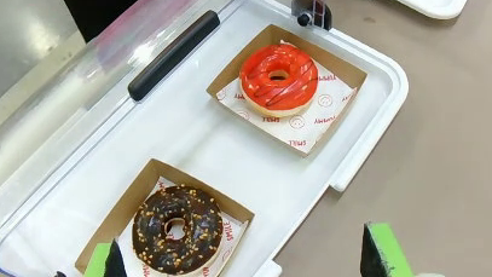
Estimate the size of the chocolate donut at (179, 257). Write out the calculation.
True size ≈ 9.0 cm
Opposite edges: (171, 274), (183, 185)
Apparent size = √((183 - 171)² + (274 - 185)²) = 90 px
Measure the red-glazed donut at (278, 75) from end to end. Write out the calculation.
True size ≈ 8.8 cm
Opposite edges: (241, 80), (317, 80)
Apparent size = 317 - 241 = 76 px
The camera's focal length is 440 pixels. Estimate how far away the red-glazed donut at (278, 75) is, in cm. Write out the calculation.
Depth = focal length × true size / apparent size = 440 × 8.8 / 76 = 50.9 cm
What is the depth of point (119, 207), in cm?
44.1
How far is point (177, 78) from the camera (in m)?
0.55
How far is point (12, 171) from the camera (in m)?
0.31
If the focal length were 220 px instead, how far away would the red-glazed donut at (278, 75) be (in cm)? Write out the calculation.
Depth = focal length × true size / apparent size = 220 × 8.8 / 76 = 25.5 cm
